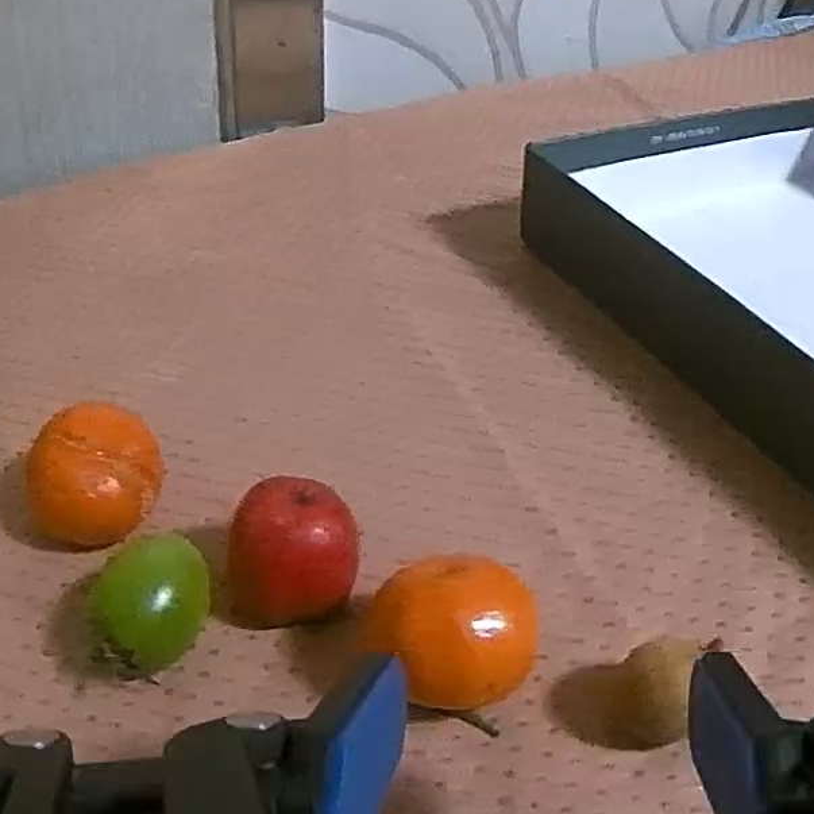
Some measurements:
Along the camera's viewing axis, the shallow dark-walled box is 41 centimeters out.
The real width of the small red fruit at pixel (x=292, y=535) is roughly 3 centimeters.
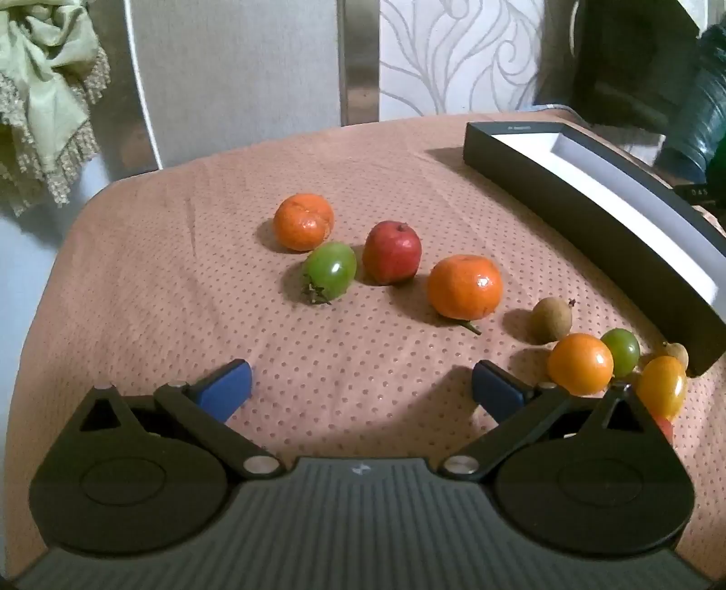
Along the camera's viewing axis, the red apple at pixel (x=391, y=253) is 18 centimeters out.
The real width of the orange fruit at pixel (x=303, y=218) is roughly 4 centimeters.
